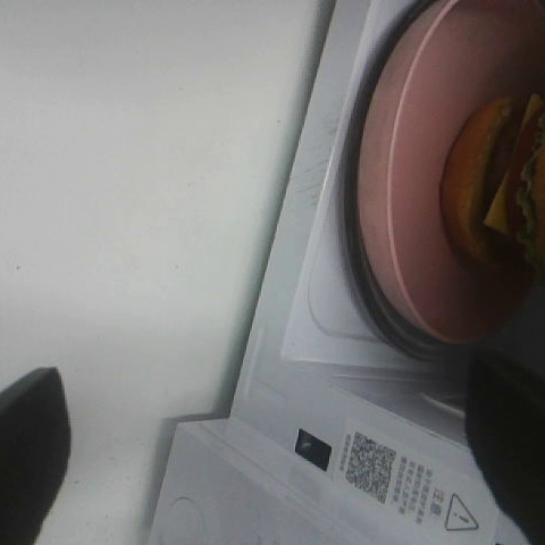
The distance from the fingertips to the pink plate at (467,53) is 277 millimetres.
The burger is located 223 millimetres from the end effector's fingertips.
